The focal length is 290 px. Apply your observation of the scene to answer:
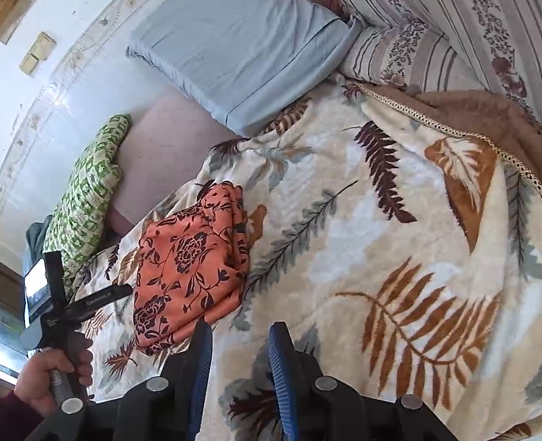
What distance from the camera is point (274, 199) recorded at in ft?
1.578

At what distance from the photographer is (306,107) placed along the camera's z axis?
57.2 centimetres

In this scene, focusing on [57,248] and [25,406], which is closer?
[25,406]

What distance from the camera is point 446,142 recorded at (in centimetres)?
29.7

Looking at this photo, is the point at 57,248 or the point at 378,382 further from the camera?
the point at 57,248

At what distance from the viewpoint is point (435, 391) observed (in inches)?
7.00

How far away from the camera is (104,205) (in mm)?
722

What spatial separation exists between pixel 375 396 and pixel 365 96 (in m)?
0.464

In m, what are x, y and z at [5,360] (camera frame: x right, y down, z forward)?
(-1.225, 0.620, 0.765)

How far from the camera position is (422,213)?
0.293 meters

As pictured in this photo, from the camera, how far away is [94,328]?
594 millimetres

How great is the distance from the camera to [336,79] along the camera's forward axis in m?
0.551

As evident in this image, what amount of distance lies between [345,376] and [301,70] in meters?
0.532

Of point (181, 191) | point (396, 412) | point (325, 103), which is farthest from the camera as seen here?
point (181, 191)

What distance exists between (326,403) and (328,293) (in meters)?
0.241

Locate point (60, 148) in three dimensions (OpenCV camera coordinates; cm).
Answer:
(-82.1, -31.7, 88.6)

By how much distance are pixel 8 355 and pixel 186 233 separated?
4.128 feet

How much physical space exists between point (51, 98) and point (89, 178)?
0.476 m

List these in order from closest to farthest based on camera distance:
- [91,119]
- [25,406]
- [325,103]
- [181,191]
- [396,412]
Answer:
1. [396,412]
2. [25,406]
3. [325,103]
4. [181,191]
5. [91,119]

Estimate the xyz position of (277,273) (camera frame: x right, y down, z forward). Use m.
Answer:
(0.009, 0.070, 0.379)

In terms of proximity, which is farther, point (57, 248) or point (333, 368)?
point (57, 248)

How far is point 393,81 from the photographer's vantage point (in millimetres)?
440

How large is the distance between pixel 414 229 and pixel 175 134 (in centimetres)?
62.8
